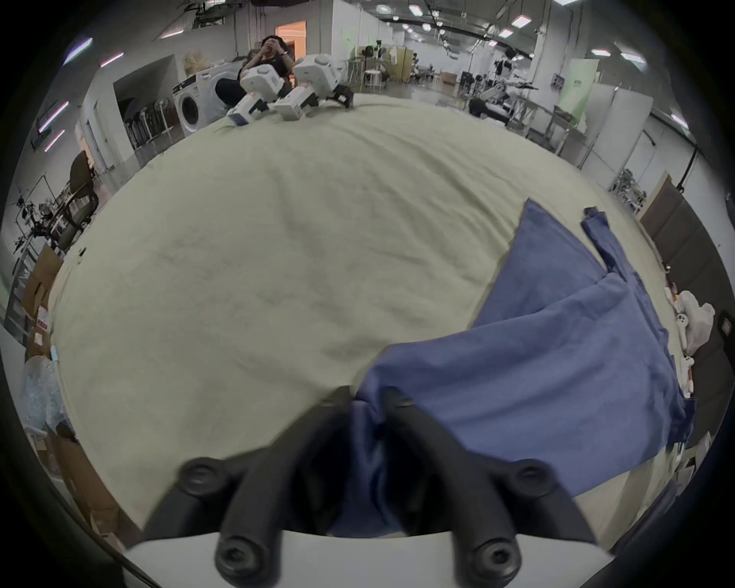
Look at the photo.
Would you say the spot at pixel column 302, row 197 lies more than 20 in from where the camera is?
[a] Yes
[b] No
b
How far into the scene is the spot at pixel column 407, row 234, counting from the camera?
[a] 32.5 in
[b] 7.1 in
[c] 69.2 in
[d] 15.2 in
b
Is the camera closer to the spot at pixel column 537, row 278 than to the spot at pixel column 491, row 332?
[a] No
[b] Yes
a
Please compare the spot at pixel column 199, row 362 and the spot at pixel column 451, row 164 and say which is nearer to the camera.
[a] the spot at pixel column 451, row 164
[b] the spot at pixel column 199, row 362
b
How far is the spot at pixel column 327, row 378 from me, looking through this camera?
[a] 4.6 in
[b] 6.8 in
a
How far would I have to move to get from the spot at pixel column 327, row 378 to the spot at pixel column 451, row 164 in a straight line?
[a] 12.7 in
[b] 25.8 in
a
